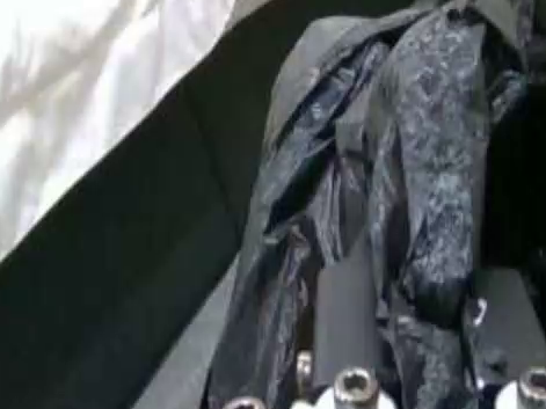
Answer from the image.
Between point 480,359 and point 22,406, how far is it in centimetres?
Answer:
31.4
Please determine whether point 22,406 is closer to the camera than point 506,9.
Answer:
no
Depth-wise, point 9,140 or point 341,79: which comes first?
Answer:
point 341,79
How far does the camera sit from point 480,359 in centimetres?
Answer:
9.5
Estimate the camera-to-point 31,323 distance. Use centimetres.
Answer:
35.5
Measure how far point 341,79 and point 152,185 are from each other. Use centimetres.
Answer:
30.6
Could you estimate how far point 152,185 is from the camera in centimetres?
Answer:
45.4
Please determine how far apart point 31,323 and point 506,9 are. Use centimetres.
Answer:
30.7
